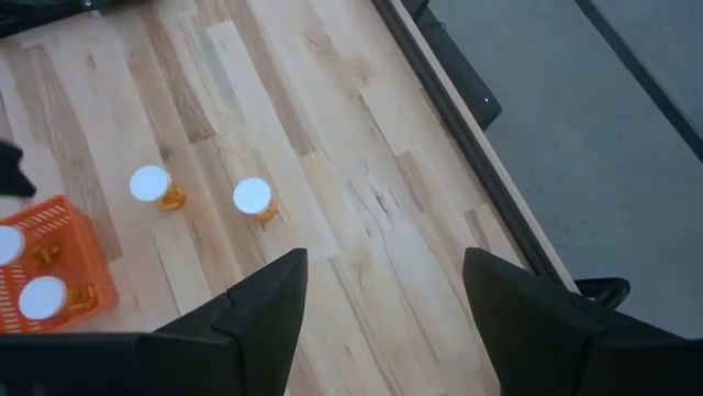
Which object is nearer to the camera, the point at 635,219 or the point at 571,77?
the point at 635,219

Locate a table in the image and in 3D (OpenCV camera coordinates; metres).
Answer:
(151, 184), at (-0.242, -0.019, 0.428)

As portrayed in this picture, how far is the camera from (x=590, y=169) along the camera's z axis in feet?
4.80

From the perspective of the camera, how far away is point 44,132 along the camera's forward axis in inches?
19.96

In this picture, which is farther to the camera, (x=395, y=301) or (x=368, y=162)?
(x=368, y=162)

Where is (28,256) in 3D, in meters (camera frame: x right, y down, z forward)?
(-0.417, 0.073, 0.455)

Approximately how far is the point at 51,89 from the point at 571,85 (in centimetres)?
180.8

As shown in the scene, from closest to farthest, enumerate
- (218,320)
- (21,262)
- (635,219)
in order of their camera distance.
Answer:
(218,320), (21,262), (635,219)

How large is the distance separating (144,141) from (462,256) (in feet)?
1.58

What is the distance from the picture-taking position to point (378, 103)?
545 millimetres

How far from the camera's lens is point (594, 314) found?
6.4 cm

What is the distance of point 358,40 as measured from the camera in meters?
0.57

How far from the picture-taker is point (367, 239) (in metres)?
0.49

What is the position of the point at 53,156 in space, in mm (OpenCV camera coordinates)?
(-422, -62, 498)

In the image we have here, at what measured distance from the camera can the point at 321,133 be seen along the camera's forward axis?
528 millimetres

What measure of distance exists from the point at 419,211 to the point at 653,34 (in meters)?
1.95

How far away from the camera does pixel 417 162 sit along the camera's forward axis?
1.714ft

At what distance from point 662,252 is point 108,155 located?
5.957 ft
